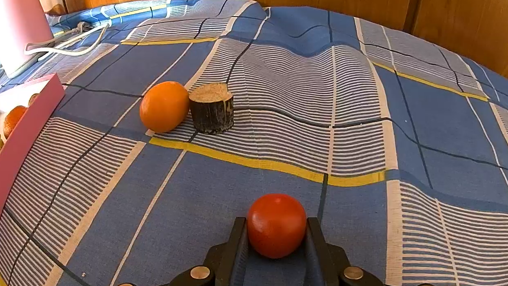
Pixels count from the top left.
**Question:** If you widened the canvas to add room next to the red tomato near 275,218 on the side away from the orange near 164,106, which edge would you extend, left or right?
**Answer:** Right.

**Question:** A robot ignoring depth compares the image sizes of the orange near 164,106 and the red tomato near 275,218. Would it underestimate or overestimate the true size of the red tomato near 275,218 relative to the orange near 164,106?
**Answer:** Overestimate.

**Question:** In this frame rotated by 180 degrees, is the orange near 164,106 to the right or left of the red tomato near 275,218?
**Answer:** Right.

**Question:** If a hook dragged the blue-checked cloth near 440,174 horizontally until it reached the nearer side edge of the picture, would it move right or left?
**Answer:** Right.

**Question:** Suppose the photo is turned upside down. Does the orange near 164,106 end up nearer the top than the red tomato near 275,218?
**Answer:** No.

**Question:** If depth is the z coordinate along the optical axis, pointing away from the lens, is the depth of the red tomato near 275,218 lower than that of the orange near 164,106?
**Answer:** Yes.

